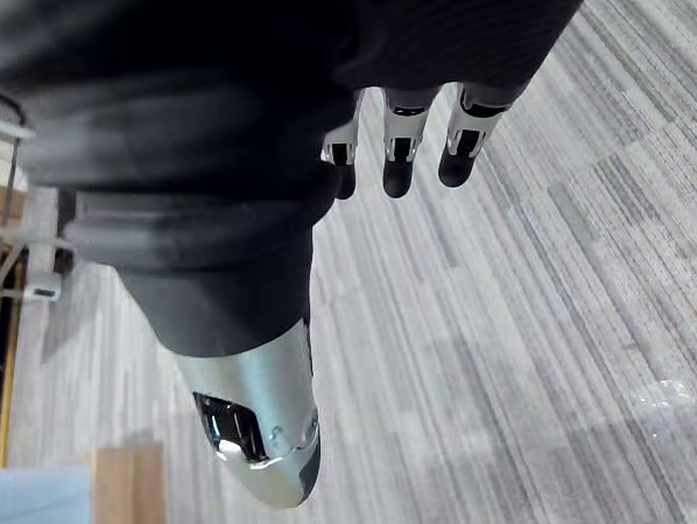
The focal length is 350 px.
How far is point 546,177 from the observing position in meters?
0.592

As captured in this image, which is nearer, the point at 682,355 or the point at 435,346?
the point at 682,355

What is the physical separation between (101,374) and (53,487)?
0.712 meters

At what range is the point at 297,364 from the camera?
0.223 ft

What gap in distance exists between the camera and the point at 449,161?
0.538 feet

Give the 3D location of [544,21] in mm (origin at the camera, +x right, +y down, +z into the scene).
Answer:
(34, -42, 64)

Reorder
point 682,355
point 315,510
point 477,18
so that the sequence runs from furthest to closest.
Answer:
1. point 315,510
2. point 682,355
3. point 477,18

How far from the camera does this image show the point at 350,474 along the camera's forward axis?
2.227ft

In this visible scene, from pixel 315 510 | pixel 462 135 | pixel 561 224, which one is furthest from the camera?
pixel 315 510

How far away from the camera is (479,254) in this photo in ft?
2.036

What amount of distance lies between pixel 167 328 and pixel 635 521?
2.032ft

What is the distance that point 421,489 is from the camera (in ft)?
1.918

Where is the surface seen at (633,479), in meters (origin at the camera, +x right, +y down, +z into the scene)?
(0.359, 0.273, 0.442)

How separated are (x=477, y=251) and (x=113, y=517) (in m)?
1.204

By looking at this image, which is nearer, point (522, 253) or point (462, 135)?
point (462, 135)

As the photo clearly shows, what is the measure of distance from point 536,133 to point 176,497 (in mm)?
1303

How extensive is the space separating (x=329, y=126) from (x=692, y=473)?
608 mm

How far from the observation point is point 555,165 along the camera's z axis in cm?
59.0

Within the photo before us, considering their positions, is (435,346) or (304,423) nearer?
(304,423)

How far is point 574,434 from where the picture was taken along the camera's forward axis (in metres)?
0.487

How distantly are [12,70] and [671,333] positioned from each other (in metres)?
0.630

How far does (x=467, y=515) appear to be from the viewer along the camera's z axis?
0.535 meters

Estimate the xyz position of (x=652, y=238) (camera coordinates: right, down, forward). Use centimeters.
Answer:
(42.0, -3.2, 50.0)
